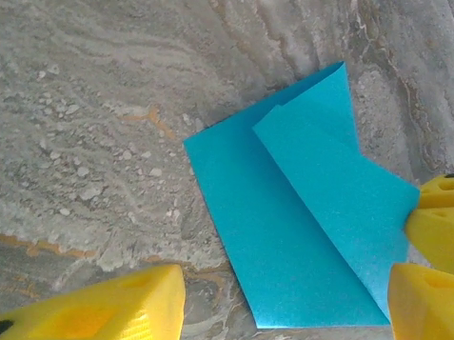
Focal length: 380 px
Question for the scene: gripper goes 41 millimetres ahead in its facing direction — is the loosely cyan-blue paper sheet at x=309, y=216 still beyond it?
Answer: yes
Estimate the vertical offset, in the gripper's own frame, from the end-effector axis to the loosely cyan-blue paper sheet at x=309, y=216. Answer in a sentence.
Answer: The TCP, moving up or down in gripper coordinates to center on the loosely cyan-blue paper sheet at x=309, y=216, needs to go 33 millimetres down.
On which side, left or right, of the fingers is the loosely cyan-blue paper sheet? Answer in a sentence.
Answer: With the gripper as reference, the loosely cyan-blue paper sheet sits to the right.
